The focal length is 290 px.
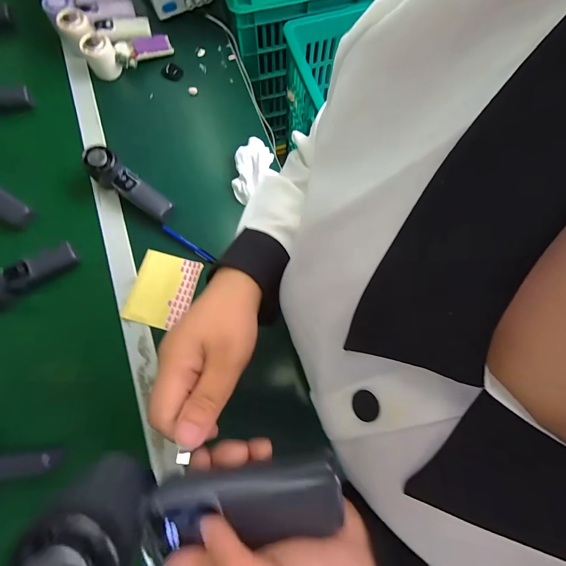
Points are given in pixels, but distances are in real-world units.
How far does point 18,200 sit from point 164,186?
26.5 cm

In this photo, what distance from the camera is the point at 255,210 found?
0.882ft

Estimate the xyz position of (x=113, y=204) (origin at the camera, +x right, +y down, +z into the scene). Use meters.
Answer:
(-0.300, -0.139, 0.517)

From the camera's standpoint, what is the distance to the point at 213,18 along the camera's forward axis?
24.79 inches

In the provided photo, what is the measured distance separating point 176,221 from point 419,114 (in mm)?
673

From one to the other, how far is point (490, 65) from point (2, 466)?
62.5 cm

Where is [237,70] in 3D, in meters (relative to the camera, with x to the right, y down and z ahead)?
(-0.095, -0.438, 0.601)

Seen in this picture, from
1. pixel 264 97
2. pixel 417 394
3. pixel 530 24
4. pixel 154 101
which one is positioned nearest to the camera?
pixel 530 24

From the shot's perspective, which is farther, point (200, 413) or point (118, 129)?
point (118, 129)

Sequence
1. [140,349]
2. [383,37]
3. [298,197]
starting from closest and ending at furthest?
[383,37] → [298,197] → [140,349]

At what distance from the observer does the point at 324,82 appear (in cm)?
70.5

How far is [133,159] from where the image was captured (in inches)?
24.82

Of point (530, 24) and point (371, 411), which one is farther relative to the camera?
point (371, 411)

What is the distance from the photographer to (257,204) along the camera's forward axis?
27.2cm

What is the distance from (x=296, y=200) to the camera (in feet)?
0.882

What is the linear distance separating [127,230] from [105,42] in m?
0.371

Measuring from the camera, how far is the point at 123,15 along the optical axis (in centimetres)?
60.6

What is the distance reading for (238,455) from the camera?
174mm

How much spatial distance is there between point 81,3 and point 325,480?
3.043ft

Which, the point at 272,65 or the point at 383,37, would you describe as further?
the point at 272,65

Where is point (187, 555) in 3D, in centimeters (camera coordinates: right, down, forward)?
(-4.8, 13.7, 14.6)

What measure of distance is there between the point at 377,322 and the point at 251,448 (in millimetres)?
108

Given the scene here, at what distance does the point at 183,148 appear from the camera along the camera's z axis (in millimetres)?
639
